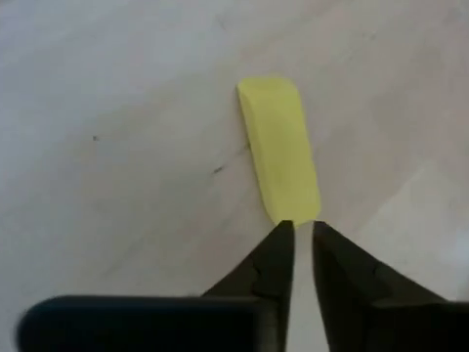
The end effector points straight at the pale yellow block @ (270, 98) after shifting 1.1cm to the left and 4.3cm up.
Counting only the direction the gripper points, the pale yellow block @ (270, 98) is ahead of the jaw tips by 2.9cm.
